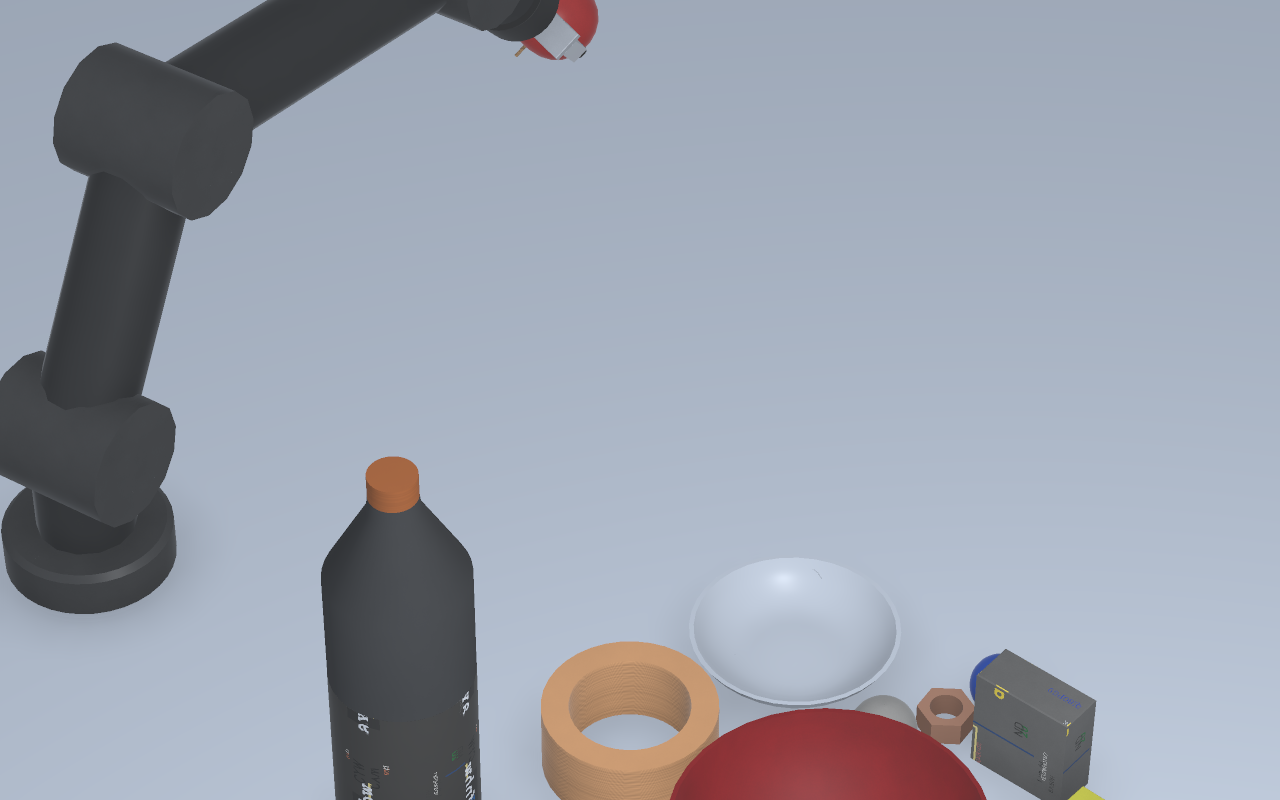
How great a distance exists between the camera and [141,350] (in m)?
2.758

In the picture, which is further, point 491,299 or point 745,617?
point 491,299

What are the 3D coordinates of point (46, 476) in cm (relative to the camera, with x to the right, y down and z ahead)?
(-37.4, 4.8, 276.2)

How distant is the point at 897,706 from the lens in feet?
8.891

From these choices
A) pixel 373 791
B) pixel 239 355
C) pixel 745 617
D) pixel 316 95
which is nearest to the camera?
pixel 373 791

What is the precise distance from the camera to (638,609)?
9.288 ft

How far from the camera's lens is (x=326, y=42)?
2.809m

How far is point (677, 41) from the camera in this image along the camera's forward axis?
3.275 meters

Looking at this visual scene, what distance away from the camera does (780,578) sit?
2.829 m

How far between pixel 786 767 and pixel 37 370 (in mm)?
540

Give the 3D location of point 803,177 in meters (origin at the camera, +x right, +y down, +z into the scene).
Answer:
(0.118, -0.160, 3.157)

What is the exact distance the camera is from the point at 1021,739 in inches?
105.81

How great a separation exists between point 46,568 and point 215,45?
35.3 cm

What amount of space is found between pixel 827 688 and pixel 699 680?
99 mm

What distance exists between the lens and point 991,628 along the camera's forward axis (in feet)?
9.247

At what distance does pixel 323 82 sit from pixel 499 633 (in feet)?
1.224

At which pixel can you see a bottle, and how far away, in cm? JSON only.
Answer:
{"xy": [401, 649], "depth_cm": 250.3}

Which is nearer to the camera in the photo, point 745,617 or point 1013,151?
point 745,617
